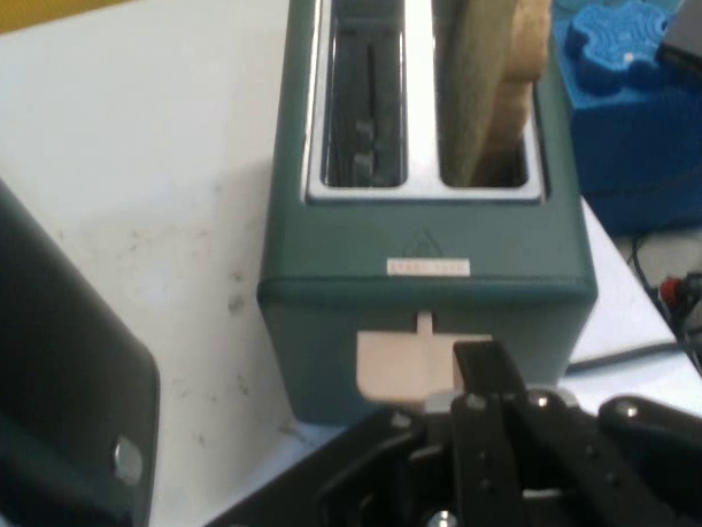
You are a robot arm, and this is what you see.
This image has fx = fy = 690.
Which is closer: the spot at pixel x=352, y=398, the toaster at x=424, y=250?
The toaster at x=424, y=250.
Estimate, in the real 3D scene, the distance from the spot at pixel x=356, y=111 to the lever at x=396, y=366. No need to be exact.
19 centimeters.
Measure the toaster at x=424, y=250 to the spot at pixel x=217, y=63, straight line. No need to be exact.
36 centimeters.
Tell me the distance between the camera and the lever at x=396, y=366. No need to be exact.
26 centimeters.
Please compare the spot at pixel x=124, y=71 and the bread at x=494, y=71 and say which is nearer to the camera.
The bread at x=494, y=71.
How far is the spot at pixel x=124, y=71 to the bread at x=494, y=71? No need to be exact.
37 centimeters.
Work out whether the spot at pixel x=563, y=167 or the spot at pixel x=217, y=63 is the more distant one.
The spot at pixel x=217, y=63.
